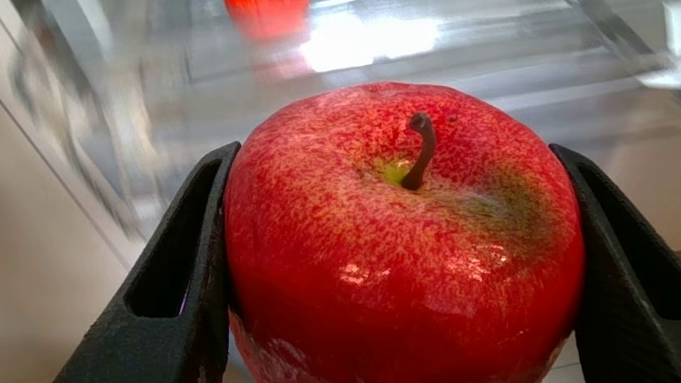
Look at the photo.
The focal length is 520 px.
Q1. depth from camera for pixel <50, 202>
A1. 68.5 centimeters.

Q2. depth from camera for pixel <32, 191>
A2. 66.4 centimeters.

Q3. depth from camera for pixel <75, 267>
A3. 80.1 centimeters.

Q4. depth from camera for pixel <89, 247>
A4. 77.3 centimeters.

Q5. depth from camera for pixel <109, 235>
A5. 75.9 centimeters.

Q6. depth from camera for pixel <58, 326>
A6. 92.6 centimeters.

